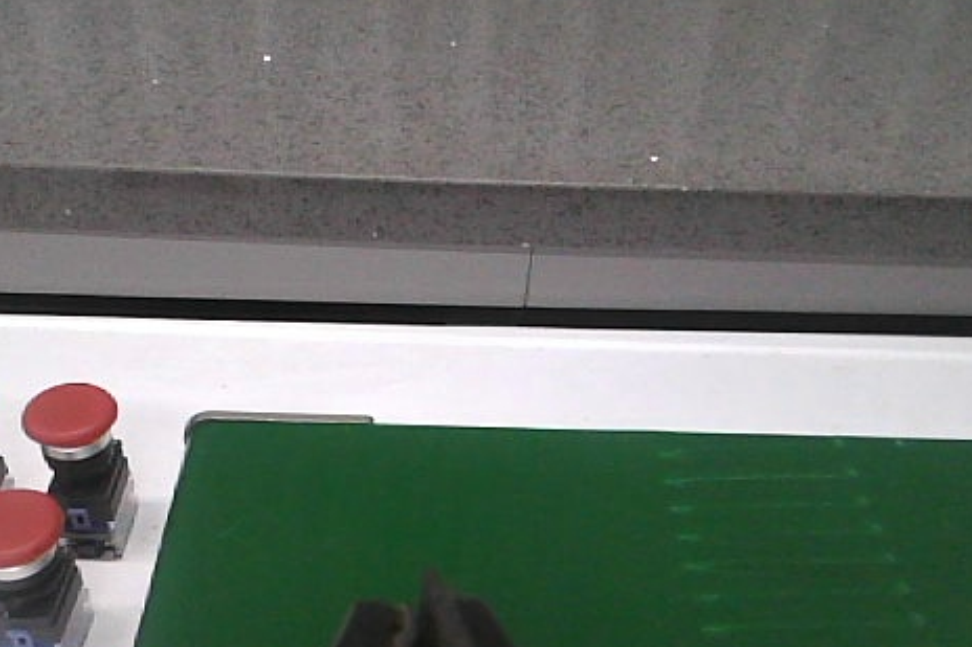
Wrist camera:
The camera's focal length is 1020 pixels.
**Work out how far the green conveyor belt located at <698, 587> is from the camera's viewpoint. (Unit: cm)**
~37.5 centimetres

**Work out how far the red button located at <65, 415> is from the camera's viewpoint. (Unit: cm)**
~43.2 centimetres

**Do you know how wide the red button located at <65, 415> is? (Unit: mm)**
~38 millimetres

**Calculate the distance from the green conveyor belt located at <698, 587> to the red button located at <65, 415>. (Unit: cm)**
~26.4 centimetres

